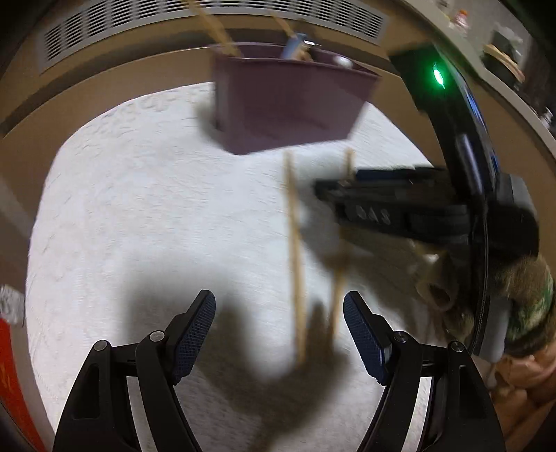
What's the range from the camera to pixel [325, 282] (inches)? The z-distance from the camera to pixel [325, 282] is 6.1 inches.
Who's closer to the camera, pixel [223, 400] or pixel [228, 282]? Looking at pixel [223, 400] and pixel [228, 282], the camera sits closer to pixel [223, 400].
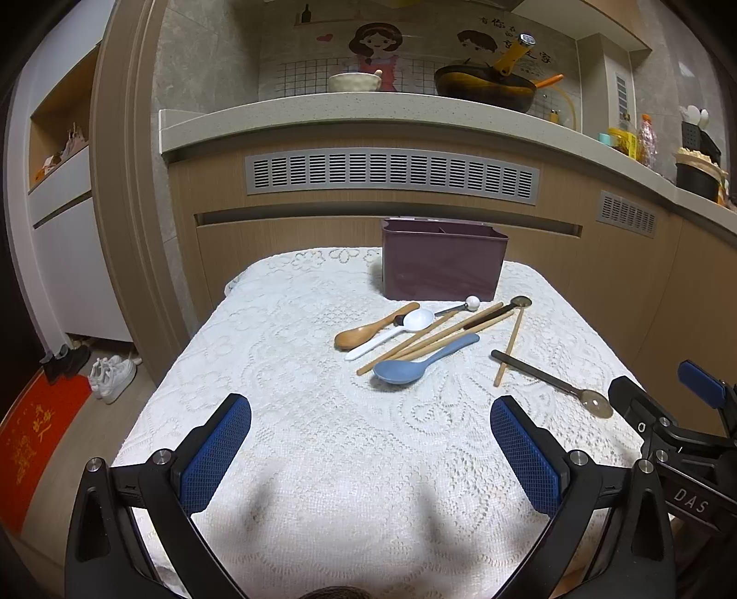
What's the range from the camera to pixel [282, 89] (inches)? The z-distance from the camera to pixel [282, 89] is 31.4 inches.
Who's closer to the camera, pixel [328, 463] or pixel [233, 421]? Looking at pixel [328, 463] and pixel [233, 421], the camera sits closer to pixel [233, 421].
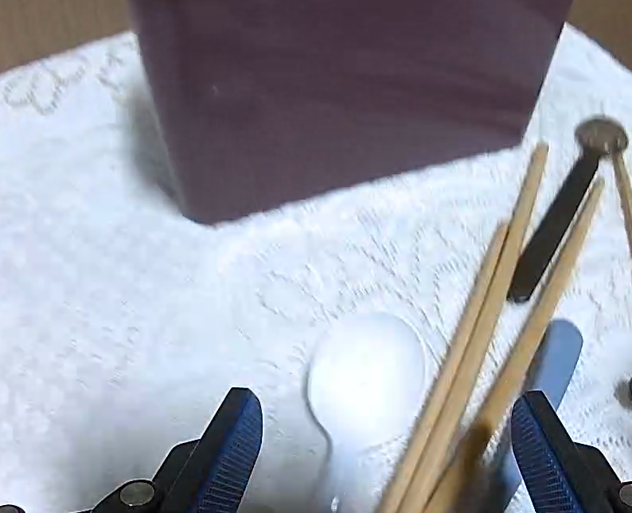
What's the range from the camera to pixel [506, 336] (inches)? The z-distance from the camera to pixel [506, 336] is 6.4 inches.
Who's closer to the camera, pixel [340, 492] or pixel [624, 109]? Looking at pixel [340, 492] and pixel [624, 109], the camera sits closer to pixel [340, 492].
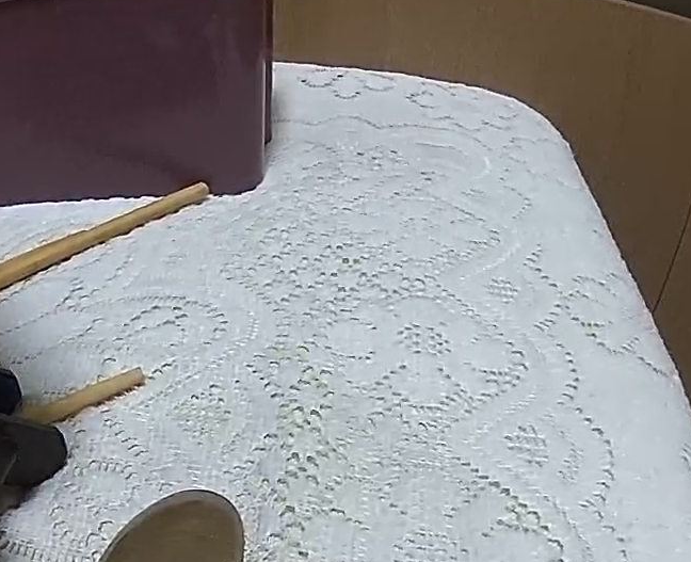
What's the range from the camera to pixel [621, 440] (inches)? The z-distance from the camera to pixel [621, 440] is 7.1 inches.
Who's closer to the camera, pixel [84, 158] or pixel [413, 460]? Looking at pixel [84, 158] and pixel [413, 460], the camera sits closer to pixel [413, 460].
